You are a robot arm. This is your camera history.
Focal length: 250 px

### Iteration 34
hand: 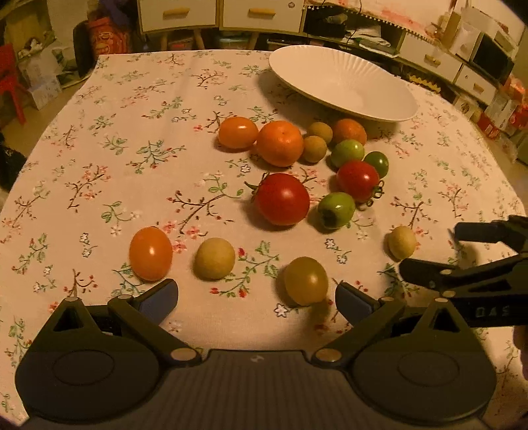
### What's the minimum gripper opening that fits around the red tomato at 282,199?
1.2 inches.


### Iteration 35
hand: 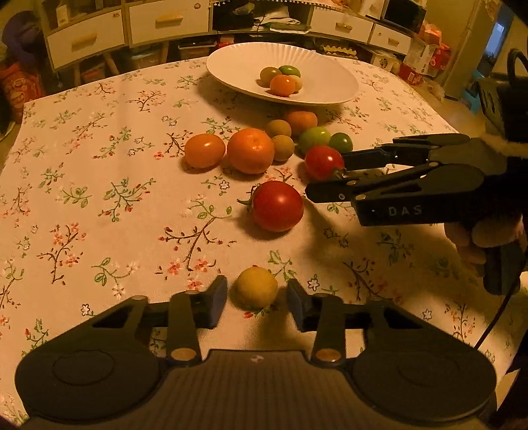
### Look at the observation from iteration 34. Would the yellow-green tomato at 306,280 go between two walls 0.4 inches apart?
Nope.

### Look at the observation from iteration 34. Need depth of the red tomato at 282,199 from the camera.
5.6 inches.

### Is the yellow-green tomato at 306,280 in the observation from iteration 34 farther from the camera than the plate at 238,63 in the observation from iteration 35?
Nope.

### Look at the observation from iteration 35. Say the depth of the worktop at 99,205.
6.2 inches.

